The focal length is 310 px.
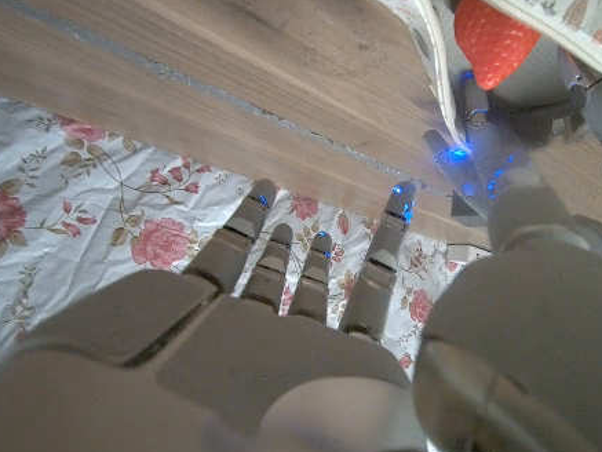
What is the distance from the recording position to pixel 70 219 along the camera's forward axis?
49.0 centimetres

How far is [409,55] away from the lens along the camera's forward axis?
21.1 cm

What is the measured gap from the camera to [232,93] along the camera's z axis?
0.314m

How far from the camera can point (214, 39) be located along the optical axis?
246 millimetres

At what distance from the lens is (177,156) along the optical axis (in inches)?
21.66

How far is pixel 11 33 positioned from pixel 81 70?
49 millimetres

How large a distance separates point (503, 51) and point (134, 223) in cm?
52.4

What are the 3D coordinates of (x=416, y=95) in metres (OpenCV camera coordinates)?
(0.096, -0.098, 0.249)

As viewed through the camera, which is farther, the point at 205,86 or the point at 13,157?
the point at 13,157

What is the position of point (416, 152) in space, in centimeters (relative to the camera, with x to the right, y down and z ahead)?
(13.4, -7.8, 34.4)

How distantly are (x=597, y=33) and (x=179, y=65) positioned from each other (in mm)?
291

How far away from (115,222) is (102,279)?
8.0cm

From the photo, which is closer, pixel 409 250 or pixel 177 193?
pixel 177 193

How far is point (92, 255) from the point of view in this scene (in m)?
0.497

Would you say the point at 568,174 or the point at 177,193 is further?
the point at 177,193

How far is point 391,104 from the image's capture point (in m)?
0.268

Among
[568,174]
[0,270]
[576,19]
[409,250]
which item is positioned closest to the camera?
[576,19]

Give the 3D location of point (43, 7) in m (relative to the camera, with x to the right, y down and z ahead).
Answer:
(-0.185, -0.146, 0.261)

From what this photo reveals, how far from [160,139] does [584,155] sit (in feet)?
1.734

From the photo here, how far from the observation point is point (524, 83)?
199 millimetres

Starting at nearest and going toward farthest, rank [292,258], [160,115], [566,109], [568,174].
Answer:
1. [566,109]
2. [568,174]
3. [160,115]
4. [292,258]

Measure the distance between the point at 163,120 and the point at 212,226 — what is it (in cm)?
19.6

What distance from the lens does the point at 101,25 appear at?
0.265 m
